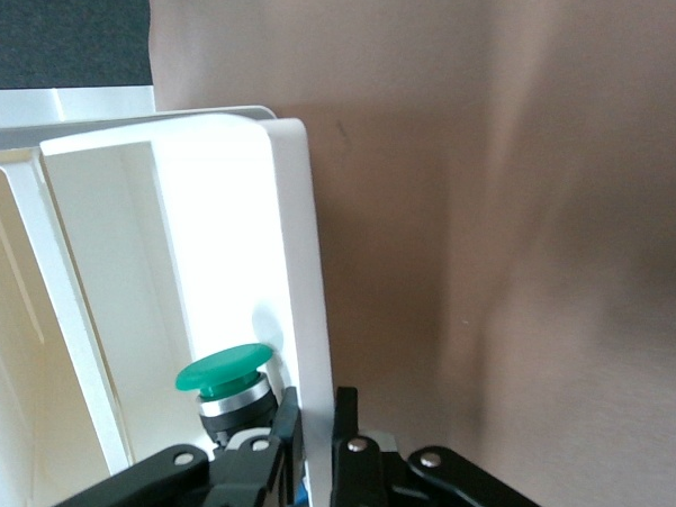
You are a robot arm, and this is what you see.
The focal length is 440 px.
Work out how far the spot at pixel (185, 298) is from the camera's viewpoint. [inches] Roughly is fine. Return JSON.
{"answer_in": 12}

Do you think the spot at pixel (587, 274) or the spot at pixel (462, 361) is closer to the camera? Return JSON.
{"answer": "spot at pixel (587, 274)"}

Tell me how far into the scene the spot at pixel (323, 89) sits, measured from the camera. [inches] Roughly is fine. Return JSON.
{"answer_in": 10}

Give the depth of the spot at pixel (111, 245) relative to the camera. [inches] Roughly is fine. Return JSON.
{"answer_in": 11}

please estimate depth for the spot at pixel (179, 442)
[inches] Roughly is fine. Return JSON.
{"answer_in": 13}

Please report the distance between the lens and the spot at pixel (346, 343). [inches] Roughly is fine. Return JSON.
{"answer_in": 11}

